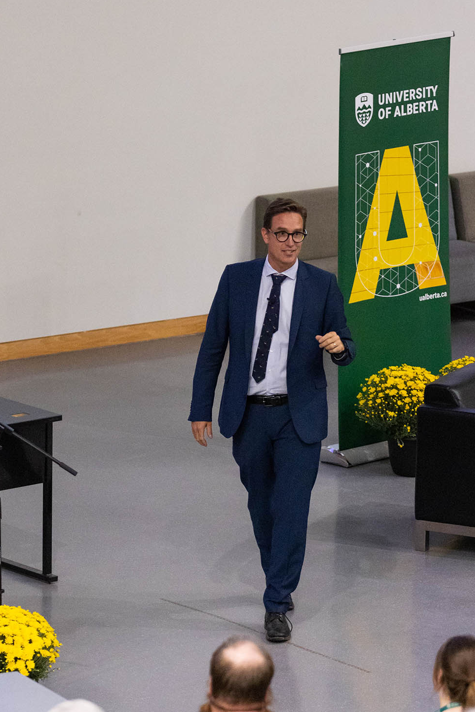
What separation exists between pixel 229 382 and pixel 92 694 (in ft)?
5.52

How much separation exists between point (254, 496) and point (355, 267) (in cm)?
405

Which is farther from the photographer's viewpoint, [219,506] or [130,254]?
[130,254]

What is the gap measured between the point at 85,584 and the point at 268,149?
8.78 meters

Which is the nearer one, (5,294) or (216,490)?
(216,490)

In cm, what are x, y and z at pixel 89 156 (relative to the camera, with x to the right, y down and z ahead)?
(-94, -127, 2078)

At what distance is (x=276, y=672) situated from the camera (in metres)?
12.1

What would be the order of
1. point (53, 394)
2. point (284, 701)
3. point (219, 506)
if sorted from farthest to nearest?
point (53, 394), point (219, 506), point (284, 701)

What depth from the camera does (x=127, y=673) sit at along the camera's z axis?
12.0 meters

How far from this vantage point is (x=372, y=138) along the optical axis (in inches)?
665

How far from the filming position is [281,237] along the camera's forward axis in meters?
12.5

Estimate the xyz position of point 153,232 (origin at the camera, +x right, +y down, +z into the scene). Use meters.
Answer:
(-0.55, -0.81, 21.46)

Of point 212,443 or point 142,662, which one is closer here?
point 142,662

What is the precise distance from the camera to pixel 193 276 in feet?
71.7

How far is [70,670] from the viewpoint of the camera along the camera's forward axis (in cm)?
1204

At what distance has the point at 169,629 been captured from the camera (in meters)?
12.8

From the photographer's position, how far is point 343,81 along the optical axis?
54.5 ft

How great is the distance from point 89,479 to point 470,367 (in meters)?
2.22

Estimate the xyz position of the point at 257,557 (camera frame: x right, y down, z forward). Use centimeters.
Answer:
(9, 88, 1428)

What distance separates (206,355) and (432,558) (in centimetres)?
186

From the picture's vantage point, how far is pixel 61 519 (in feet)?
49.7

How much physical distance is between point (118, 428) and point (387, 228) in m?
1.94

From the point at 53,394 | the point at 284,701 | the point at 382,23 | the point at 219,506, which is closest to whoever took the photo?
the point at 284,701
